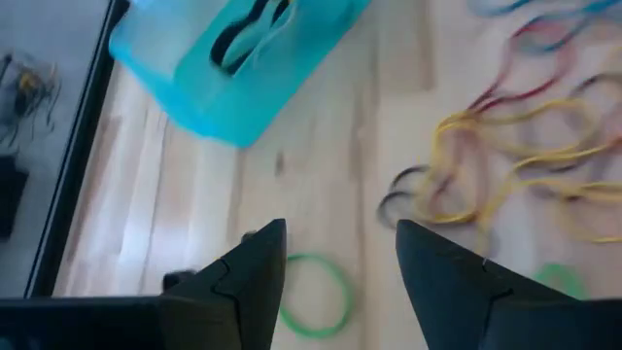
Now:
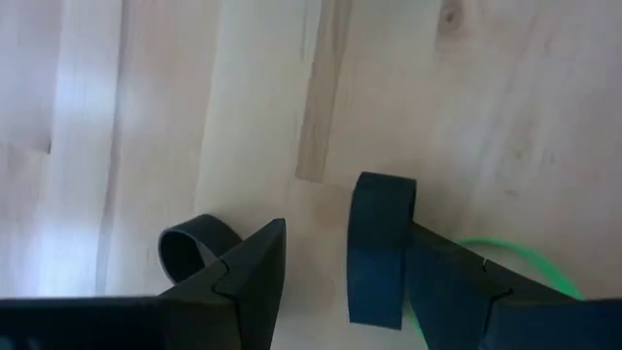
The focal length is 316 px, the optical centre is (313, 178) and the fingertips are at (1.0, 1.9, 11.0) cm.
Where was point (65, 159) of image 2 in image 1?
[125, 257]
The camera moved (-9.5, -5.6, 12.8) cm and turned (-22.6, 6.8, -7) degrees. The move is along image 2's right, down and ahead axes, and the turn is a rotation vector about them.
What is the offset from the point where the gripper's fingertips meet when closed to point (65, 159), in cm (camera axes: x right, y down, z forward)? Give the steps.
Match in image 1: (125, 257)
Lens distortion: small
Corrected for the turn = (125, 257) rotated by (22.6, -6.8, 7) degrees = (70, 104)
Disparity in y = 104 - 159 = -55 px
Pixels from centre = 104 - 178 = -74 px
Depth = (focal length · move down - pixels from centre · move ahead) / disparity = (316 · (-5.6) - (-74) · 12.8) / (-55) = (-1769.6 - (-947.2)) / (-55) = -822.4 / (-55) = 15.0 cm
Right of the camera ≈ -12.0 cm
Down from the camera ≈ -0.9 cm
Offset = (right, down, depth) - fingertips = (-12.0, -0.9, 15.0) - (1.0, 1.9, 11.0) = (-13.0, -2.8, 4.0) cm
Between the fingers? no
